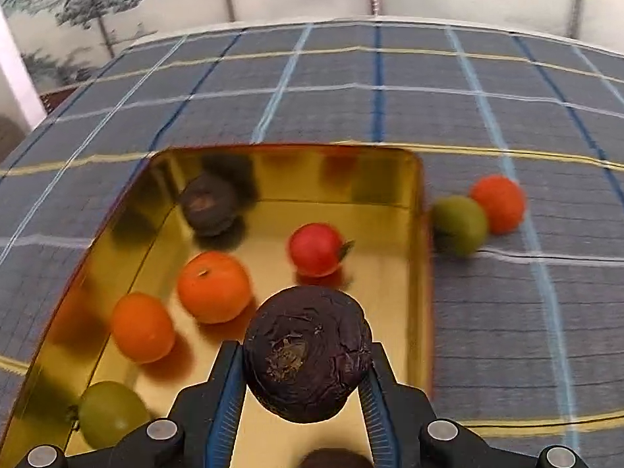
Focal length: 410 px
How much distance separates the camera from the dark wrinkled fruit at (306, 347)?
10.1 cm

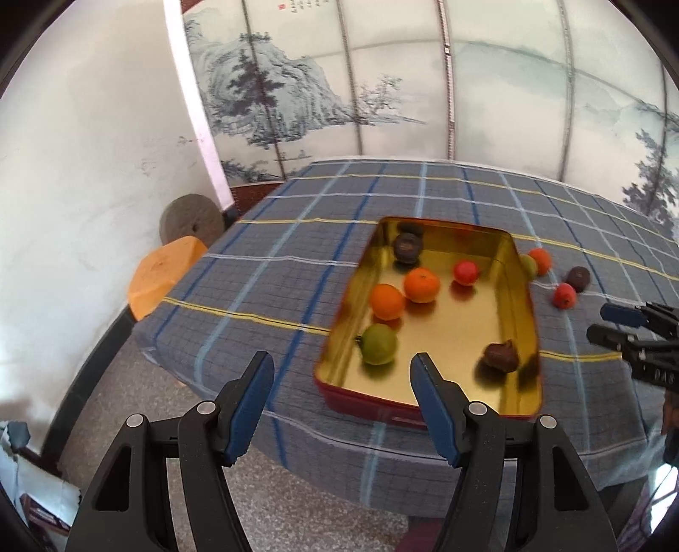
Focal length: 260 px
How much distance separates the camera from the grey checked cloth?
34.3 cm

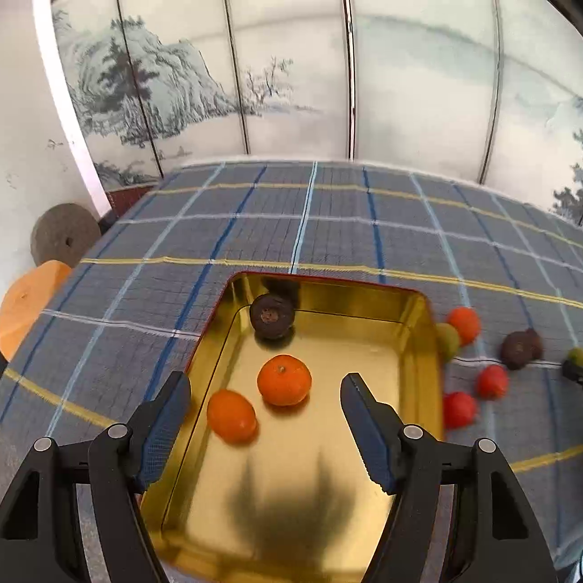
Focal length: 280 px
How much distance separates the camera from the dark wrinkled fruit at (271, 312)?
24.1 cm

